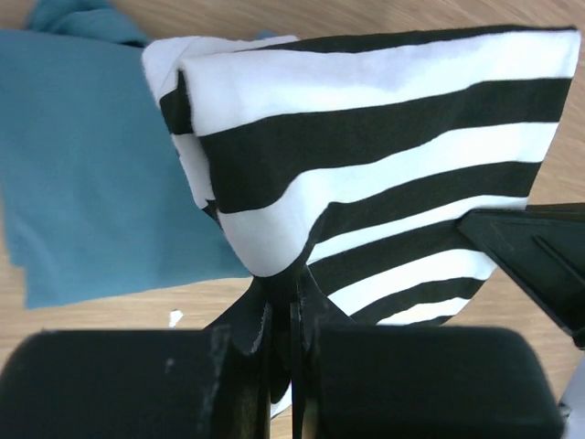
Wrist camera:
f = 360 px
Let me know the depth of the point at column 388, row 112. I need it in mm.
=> 123 millimeters.
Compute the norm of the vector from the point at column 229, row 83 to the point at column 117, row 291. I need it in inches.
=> 8.2 inches.
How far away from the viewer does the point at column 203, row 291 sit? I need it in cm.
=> 29.4 centimeters.
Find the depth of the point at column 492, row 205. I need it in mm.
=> 190 millimeters.
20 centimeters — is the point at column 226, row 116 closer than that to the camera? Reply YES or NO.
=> YES.
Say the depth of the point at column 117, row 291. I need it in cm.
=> 25.1 centimeters.
